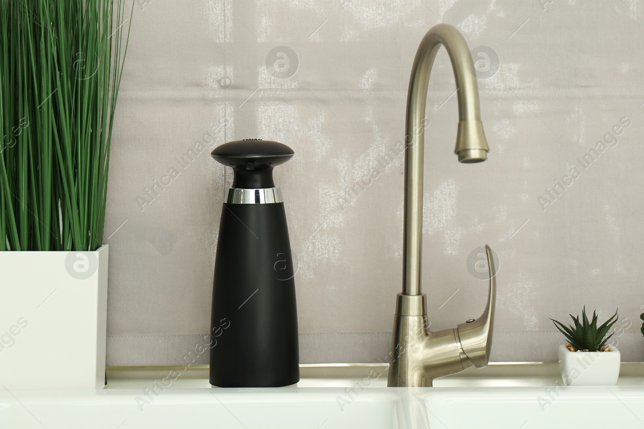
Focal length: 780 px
The depth of the gooseneck faucet spout is 675 millimetres.
The depth of the faucet handle lever is 673 millimetres.
In the real scene, the black soap dispenser @ x=254, y=274 and the faucet base @ x=423, y=352 are separated by 161 millimetres, point to point.
Between the gooseneck faucet spout @ x=411, y=303 and point x=327, y=109, the distance is 206 millimetres.
Measured point to point, point x=383, y=311 and the faucet handle lever @ x=480, y=326 are 116 millimetres apart.
The black soap dispenser appears at a camera distance of 669 millimetres.
